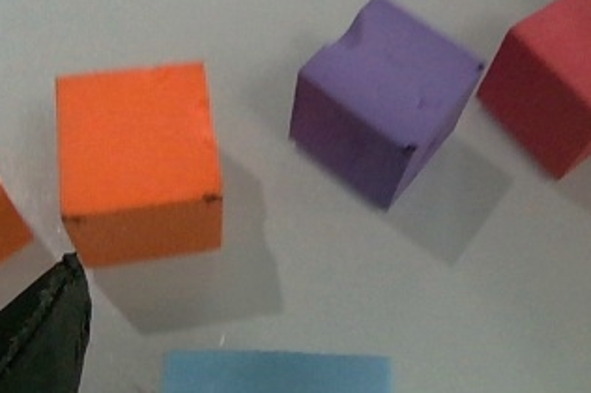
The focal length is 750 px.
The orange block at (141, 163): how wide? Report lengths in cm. 5.8 cm
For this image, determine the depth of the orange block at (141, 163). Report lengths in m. 0.279 m
